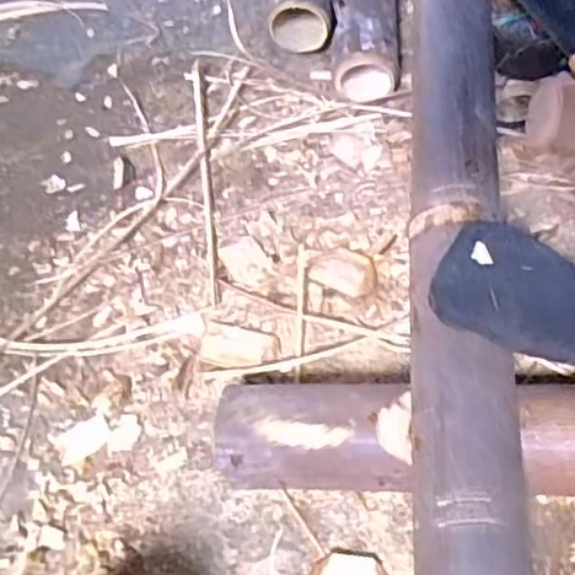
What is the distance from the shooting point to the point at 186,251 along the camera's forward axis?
27.61 inches

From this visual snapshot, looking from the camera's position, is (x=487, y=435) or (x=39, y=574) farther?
(x=39, y=574)

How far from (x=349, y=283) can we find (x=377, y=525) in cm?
20.5

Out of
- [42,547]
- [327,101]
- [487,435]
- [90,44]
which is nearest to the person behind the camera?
[487,435]

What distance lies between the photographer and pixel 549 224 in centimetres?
64.7

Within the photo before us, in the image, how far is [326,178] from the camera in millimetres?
716

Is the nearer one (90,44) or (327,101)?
(327,101)

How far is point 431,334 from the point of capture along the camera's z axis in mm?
505

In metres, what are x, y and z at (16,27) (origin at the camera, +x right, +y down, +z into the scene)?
(-0.313, -0.306, 0.891)

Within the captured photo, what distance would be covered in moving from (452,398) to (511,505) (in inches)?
2.94

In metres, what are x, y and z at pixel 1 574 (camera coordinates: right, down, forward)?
(-0.206, 0.211, 0.578)

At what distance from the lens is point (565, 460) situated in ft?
1.608

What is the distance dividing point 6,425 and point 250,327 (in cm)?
21.2

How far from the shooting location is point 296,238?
26.77 inches

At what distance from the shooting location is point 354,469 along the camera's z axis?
527 mm

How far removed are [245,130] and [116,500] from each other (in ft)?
1.242

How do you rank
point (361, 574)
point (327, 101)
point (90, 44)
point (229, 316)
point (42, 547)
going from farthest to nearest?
point (90, 44) > point (327, 101) > point (229, 316) > point (42, 547) > point (361, 574)

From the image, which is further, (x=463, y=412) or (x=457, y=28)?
(x=457, y=28)

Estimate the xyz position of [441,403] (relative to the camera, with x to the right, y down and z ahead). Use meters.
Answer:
(0.102, 0.076, 0.473)

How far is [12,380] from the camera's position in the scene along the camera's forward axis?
0.656 metres

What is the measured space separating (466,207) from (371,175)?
19.6 cm

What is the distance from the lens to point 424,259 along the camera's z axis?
1.728 ft

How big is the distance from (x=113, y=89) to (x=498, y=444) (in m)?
0.583
